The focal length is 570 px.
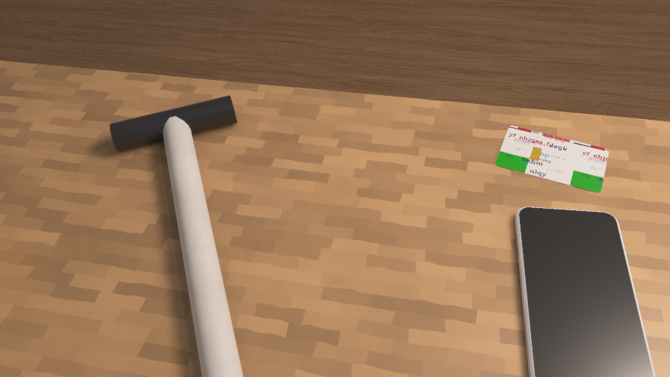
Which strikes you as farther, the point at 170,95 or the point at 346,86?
the point at 346,86

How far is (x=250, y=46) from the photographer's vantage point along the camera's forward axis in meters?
1.961

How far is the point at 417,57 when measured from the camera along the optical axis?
186.8cm

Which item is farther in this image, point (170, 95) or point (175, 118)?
point (170, 95)

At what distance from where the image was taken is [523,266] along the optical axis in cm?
40.7

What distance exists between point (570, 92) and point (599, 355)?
1.510 metres

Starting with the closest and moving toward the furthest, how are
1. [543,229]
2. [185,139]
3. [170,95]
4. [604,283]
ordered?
[604,283]
[543,229]
[185,139]
[170,95]

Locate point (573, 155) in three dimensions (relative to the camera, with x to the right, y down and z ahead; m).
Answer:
(0.205, -0.029, 0.486)

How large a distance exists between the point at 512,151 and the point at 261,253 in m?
0.234

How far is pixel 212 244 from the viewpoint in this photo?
0.421 meters

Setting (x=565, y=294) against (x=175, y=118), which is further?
(x=175, y=118)

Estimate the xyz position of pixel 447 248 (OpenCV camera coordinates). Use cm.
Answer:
(8.6, 4.6, 43.1)

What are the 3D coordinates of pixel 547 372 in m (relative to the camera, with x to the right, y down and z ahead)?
(0.134, 0.115, 0.355)

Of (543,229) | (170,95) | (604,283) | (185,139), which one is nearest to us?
(604,283)

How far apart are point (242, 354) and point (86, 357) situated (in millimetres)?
108

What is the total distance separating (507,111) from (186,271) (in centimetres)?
32.2

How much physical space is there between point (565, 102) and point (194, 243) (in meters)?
1.525

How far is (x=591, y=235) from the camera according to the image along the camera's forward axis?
42.2 centimetres

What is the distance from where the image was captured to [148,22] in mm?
2093

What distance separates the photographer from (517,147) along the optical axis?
0.495 meters

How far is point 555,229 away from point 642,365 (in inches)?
4.38

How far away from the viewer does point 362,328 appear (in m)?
0.391

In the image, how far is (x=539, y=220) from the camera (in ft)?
1.422
